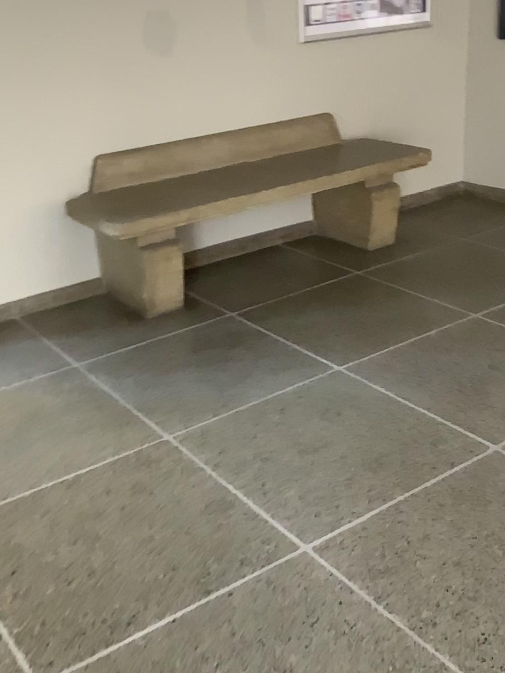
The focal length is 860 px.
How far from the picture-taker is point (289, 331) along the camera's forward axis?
333 cm

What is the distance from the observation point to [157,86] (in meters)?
3.73

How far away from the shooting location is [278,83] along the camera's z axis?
4.09 m

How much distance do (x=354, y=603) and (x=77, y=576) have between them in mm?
651

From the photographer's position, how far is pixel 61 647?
6.11ft

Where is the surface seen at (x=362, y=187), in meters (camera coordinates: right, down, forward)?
(0.52, -0.70, 4.01)

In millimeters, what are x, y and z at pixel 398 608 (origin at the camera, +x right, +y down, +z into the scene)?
(319, 591, 1927)

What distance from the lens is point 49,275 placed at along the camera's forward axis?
372 centimetres

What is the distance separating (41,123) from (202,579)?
2166mm

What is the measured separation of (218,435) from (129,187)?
1399 millimetres

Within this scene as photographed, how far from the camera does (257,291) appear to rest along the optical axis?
373 cm

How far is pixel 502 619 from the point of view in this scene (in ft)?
6.16

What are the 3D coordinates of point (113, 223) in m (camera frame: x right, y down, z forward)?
(-0.56, -0.46, 3.42)

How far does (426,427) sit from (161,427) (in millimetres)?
810

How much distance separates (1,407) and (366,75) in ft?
8.58

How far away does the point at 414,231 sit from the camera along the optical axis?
437 cm

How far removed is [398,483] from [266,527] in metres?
0.40

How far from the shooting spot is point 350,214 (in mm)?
4117
